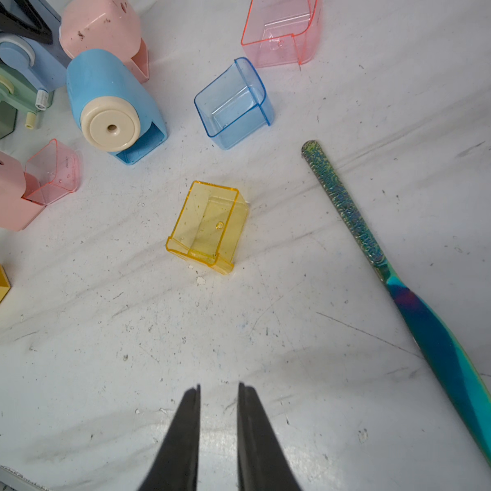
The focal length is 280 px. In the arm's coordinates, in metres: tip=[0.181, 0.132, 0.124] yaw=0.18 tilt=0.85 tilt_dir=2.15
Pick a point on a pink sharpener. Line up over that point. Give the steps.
Pink sharpener: at (100, 24)
Spot straight below the gripper: (285, 369)
Error right in the picture ≈ -0.138 m
Error up in the picture ≈ 0.281 m
Picture right, in the arm's axes = (cos(yaw), sin(yaw)) = (cos(0.18), sin(0.18)) = (0.984, 0.179)
Picture up, in the arm's axes = (-sin(yaw), cos(yaw)) = (-0.179, 0.984)
Move = error right × picture right + error up × picture up = -0.138 × (0.984, 0.179) + 0.281 × (-0.179, 0.984) = (-0.186, 0.252) m
Target = tip + move = (0.181, 0.132) + (-0.186, 0.252) = (-0.005, 0.384) m
Length of the move = √((-0.186)² + 0.252²) = 0.313 m
Lined up to begin with (within 0.02 m)? 0.313 ≥ 0.02, so no
